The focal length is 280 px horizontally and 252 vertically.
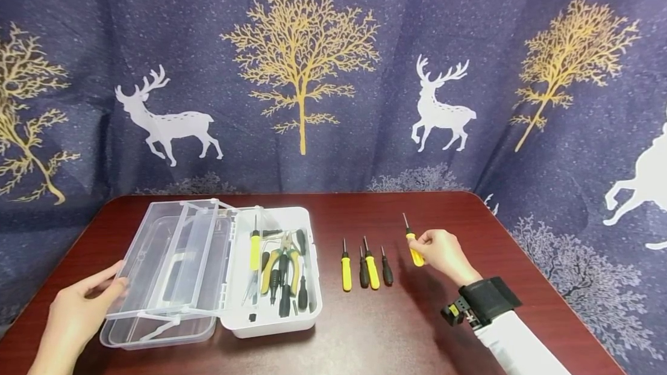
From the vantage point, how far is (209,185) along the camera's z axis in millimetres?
732

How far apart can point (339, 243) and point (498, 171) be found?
0.535 metres

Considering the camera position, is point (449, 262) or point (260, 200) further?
point (260, 200)

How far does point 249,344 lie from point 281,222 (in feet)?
0.879

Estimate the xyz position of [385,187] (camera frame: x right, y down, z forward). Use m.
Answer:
(0.149, -0.002, 0.812)

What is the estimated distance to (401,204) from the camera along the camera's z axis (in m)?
0.804

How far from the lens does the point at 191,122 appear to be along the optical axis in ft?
1.989

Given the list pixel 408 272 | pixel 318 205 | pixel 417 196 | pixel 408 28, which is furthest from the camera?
pixel 417 196

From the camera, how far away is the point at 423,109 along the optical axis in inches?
26.14

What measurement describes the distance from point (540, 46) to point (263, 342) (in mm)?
854

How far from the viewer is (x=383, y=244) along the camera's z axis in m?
0.659

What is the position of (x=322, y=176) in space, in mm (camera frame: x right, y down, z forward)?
(-30, -33, 760)

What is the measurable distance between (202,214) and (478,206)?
0.716 meters

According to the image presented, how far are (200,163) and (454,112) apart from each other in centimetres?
63.2

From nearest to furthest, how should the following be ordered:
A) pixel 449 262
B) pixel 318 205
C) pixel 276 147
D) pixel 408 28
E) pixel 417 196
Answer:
pixel 449 262 < pixel 408 28 < pixel 276 147 < pixel 318 205 < pixel 417 196

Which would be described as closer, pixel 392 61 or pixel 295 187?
pixel 392 61

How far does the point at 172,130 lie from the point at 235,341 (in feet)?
1.548

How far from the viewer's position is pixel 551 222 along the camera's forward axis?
2.040ft

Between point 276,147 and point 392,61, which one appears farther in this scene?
point 276,147

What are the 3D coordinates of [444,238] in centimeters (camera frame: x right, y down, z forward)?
(19.3, 9.8, 49.8)

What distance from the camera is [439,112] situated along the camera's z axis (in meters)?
0.674

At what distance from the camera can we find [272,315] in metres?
0.494

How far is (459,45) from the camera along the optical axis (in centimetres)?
57.1
